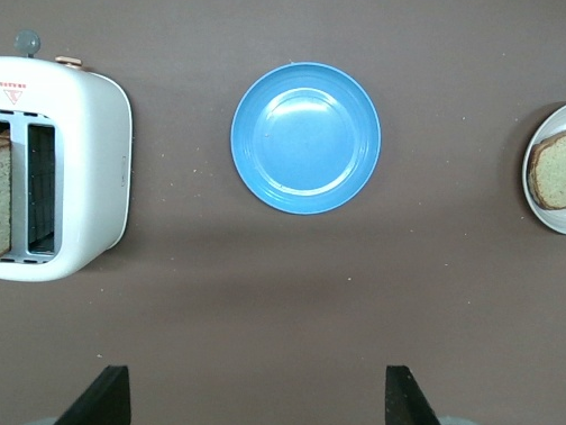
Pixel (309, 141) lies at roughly 59.0 cm from the camera.
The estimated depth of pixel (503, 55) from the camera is 59.6 cm.
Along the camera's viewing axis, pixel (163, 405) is 65.2 cm out.
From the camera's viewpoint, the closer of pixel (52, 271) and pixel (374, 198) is pixel (52, 271).
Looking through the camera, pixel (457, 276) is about 65.1 cm away.
